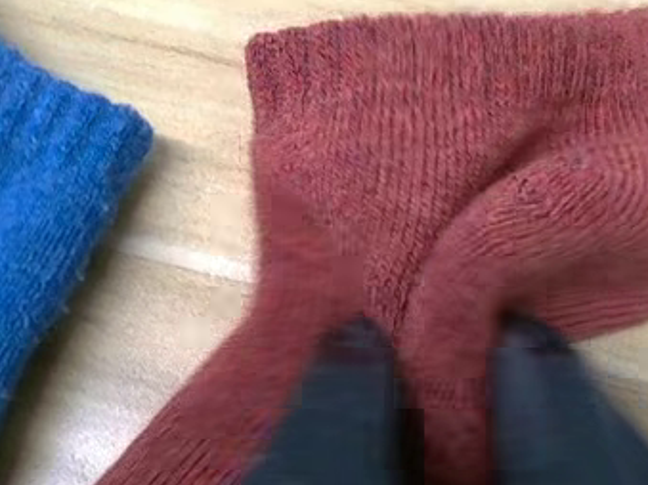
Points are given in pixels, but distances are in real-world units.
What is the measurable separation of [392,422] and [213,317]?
0.05 m

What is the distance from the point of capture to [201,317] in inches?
4.68

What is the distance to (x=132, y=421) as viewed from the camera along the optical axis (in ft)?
0.37

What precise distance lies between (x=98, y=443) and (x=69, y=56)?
0.251ft

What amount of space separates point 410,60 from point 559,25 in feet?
0.08

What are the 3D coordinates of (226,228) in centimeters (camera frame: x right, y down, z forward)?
(-1.6, -0.2, 12.6)

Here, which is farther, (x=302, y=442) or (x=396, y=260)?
(x=396, y=260)

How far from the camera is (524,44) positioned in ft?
0.36

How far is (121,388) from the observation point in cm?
11.5

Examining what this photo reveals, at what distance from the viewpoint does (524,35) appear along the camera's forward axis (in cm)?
11.2

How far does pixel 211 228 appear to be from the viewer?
12.6 centimetres

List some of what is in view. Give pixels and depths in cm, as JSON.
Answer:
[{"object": "rust sock", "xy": [517, 163], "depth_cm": 10.2}]

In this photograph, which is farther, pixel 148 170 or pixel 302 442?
pixel 148 170

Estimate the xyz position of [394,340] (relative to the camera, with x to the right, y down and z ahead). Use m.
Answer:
(0.009, 0.012, 0.090)

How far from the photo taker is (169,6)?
0.496ft

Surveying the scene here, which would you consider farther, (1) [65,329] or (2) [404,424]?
(1) [65,329]

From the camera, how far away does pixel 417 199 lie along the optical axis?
0.10 meters

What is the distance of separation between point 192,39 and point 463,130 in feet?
0.22
